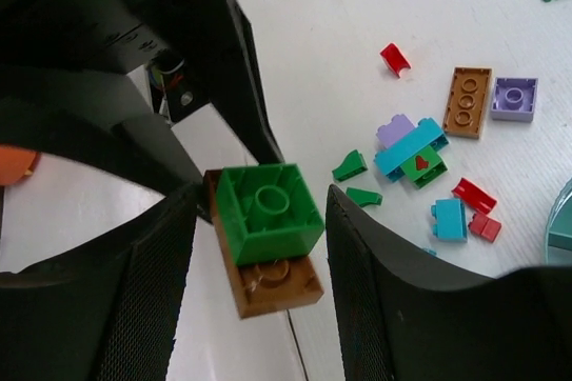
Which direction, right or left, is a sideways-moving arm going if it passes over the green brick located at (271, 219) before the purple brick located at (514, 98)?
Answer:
right
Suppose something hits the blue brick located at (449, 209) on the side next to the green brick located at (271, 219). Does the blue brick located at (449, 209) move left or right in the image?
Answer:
right
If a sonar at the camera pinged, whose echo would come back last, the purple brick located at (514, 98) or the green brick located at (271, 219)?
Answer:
the purple brick
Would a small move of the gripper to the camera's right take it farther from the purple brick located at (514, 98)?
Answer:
no
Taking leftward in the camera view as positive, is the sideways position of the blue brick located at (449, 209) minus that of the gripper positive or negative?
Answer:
negative
